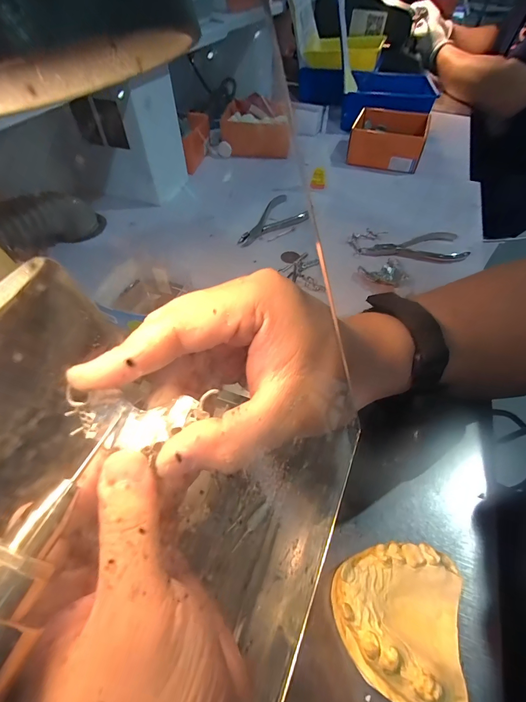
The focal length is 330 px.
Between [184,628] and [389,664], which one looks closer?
[184,628]

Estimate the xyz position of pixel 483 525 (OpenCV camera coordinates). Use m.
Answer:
(0.146, 0.116, 0.219)

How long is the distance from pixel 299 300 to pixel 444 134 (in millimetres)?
767

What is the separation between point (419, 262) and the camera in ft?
1.320

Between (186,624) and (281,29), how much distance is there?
138.8cm

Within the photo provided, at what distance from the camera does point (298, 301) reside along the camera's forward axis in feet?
0.465

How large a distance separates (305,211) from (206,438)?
421 millimetres

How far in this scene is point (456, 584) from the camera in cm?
18.0

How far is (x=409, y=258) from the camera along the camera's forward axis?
0.403 metres

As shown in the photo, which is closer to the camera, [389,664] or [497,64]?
[389,664]

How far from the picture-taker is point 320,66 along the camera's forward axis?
75.3 centimetres

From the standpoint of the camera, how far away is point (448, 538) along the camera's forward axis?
8.49 inches

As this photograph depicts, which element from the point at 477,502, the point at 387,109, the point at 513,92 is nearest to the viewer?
the point at 477,502

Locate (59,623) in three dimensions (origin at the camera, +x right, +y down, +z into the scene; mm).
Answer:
(-70, 93, 113)

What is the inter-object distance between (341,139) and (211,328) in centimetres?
70.9

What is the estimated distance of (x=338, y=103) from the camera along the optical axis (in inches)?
31.21

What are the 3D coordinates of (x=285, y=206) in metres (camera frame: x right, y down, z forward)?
(0.032, -0.206, 0.472)

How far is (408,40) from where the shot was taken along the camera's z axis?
843 mm

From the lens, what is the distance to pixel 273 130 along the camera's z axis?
0.557 metres

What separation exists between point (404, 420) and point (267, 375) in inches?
4.03

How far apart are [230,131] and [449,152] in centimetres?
40.6

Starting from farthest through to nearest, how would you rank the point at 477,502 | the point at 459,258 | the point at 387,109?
the point at 387,109 → the point at 459,258 → the point at 477,502

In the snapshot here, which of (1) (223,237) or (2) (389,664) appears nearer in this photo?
(2) (389,664)
